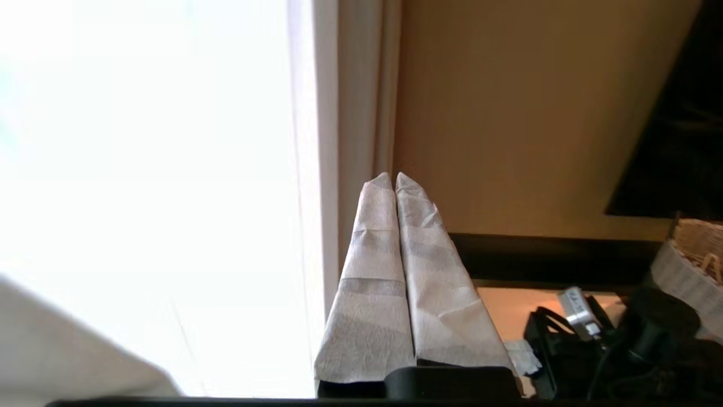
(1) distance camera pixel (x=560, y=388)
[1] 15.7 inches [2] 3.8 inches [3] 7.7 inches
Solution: [1]
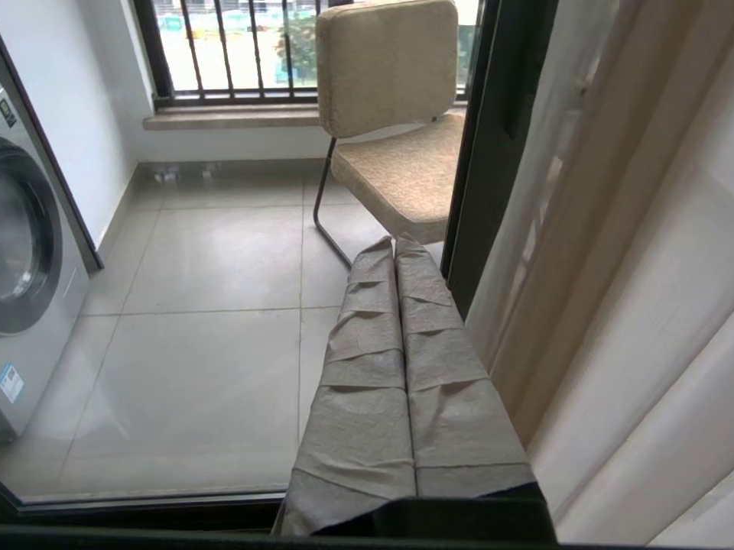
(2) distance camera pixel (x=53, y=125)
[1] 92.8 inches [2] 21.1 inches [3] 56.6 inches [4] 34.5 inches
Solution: [3]
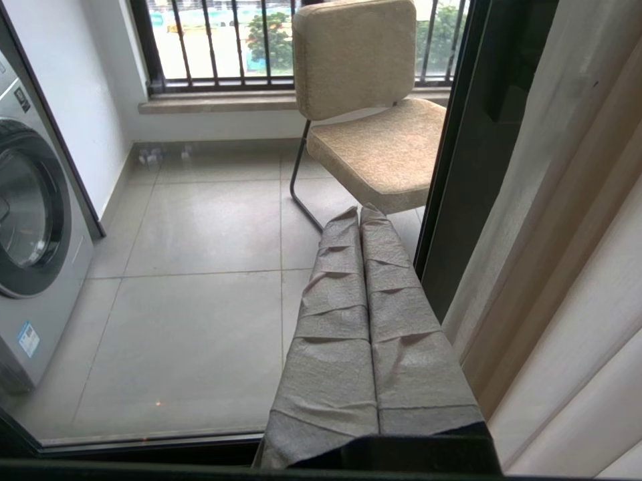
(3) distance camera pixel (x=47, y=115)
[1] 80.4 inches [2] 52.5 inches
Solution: [2]
